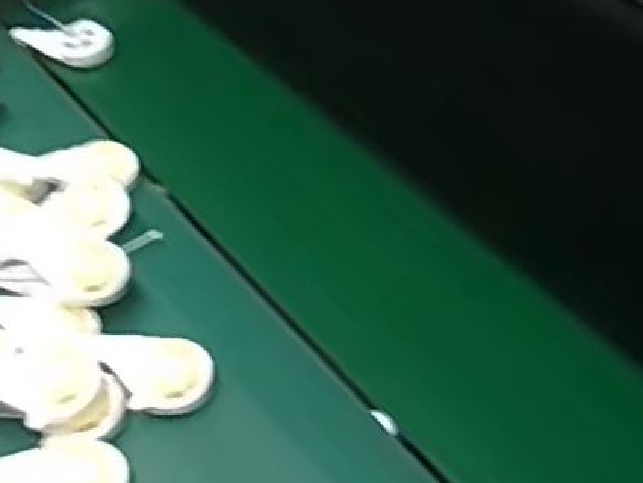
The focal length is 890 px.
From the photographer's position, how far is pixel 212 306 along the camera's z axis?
0.55 m

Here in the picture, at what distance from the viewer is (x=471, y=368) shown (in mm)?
794

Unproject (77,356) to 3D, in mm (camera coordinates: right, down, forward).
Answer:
(-136, 64, 495)

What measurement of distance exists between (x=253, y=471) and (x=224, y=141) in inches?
15.74

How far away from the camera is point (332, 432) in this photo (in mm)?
478

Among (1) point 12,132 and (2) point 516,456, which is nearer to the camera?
(1) point 12,132

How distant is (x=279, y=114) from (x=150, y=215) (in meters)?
0.25

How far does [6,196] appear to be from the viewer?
59.9cm

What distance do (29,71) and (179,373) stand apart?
34.6 cm

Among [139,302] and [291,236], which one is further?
[291,236]

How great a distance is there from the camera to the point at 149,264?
0.56m

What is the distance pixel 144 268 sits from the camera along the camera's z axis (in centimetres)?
56.2

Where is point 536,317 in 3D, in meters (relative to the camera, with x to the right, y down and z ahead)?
(0.190, 0.067, 0.796)

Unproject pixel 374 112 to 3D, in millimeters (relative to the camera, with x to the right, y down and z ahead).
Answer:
(48, -117, 813)

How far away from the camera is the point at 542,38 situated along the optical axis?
2.610ft

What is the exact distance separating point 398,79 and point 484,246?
0.17 metres

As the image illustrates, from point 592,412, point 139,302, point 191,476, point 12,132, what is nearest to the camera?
point 191,476

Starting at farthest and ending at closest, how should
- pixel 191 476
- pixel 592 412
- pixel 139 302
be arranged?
pixel 592 412, pixel 139 302, pixel 191 476

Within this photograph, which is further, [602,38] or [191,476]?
[602,38]

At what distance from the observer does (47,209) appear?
58.2 cm

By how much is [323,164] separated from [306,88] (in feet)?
0.23

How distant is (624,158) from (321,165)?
0.27m

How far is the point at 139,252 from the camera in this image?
571mm
